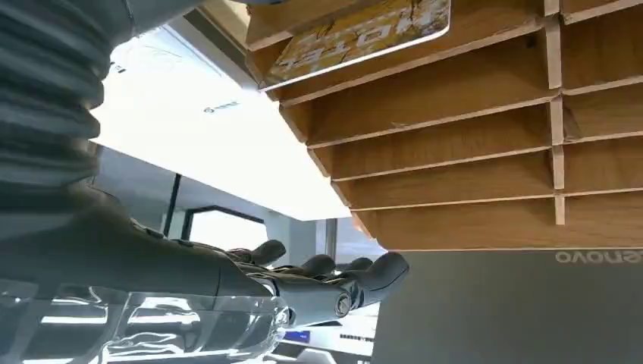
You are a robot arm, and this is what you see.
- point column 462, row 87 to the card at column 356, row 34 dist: 6 cm
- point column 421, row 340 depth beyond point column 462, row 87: 14 cm
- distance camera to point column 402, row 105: 13 cm
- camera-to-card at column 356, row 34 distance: 9 cm
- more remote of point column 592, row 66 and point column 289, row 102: Point column 289, row 102
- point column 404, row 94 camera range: 14 cm
